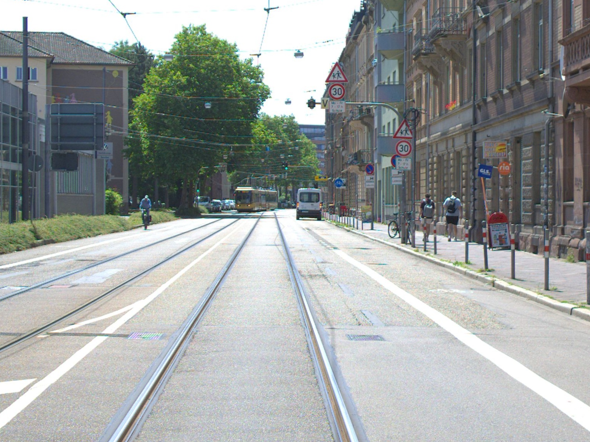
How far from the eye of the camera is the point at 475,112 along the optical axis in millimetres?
49698

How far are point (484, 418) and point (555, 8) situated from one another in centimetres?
2690

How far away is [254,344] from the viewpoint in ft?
45.5

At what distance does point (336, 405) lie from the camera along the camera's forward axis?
9.87m

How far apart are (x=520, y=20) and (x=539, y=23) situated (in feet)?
9.73

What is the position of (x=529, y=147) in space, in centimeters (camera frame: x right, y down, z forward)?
(694, -216, 3915)

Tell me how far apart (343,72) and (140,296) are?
27.5 metres

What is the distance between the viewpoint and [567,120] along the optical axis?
3353cm

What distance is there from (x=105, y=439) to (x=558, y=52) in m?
28.1

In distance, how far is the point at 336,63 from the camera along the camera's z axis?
153ft

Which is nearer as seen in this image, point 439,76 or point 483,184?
point 483,184

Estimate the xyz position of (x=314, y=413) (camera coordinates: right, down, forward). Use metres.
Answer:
(0.14, 1.38, 9.57)

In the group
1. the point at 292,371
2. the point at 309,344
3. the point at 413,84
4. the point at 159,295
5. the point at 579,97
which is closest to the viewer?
the point at 292,371

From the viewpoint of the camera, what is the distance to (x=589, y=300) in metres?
20.1

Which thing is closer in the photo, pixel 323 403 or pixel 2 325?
pixel 323 403

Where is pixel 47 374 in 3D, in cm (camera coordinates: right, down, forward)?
(-213, 132, 1146)

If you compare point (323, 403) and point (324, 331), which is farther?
point (324, 331)

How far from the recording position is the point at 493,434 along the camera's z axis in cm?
872

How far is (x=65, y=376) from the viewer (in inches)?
446

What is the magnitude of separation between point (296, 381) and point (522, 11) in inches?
1205

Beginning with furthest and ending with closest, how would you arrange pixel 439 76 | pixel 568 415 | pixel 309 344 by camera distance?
pixel 439 76
pixel 309 344
pixel 568 415

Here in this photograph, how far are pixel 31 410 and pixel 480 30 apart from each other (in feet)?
133

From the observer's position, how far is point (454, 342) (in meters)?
14.6
